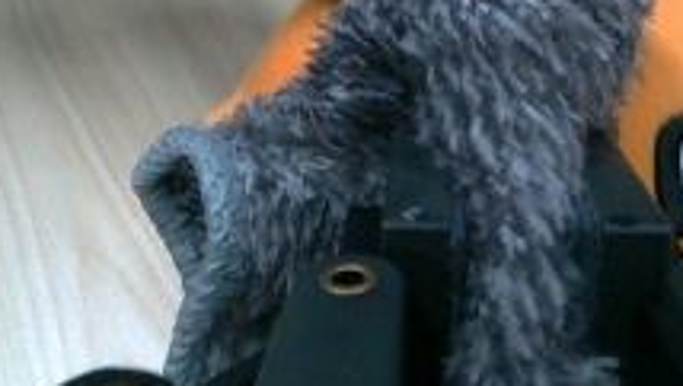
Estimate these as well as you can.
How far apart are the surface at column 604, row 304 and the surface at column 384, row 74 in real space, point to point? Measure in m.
0.039 m

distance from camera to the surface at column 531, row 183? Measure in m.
0.075 m

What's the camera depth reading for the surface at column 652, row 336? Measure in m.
0.069 m

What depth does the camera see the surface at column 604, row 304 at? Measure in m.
0.072 m

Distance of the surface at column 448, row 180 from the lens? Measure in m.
0.079 m

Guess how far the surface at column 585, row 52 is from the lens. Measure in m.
0.079 m

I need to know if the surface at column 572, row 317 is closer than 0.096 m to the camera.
yep

